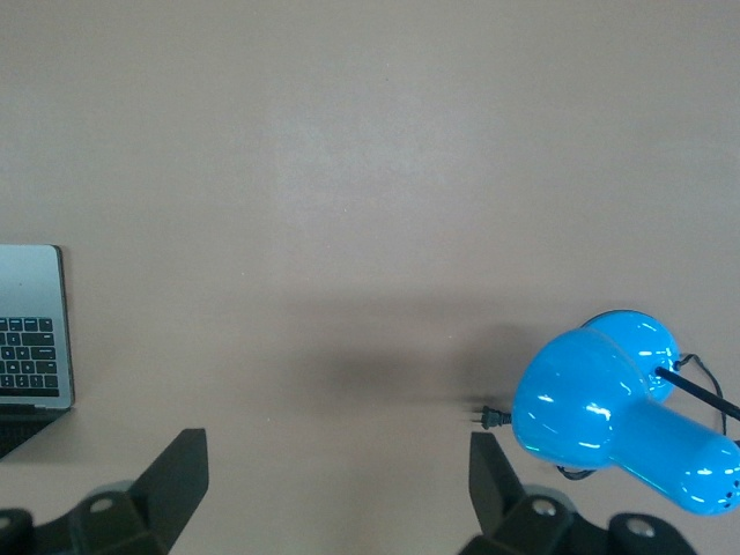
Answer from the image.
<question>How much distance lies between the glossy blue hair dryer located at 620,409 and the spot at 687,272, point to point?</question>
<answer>Around 314 mm</answer>
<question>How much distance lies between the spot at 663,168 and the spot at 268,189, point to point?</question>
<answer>Around 467 mm</answer>
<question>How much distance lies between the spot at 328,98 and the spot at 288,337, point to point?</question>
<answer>Around 290 mm</answer>
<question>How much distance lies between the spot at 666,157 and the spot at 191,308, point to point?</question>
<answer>Around 599 mm</answer>
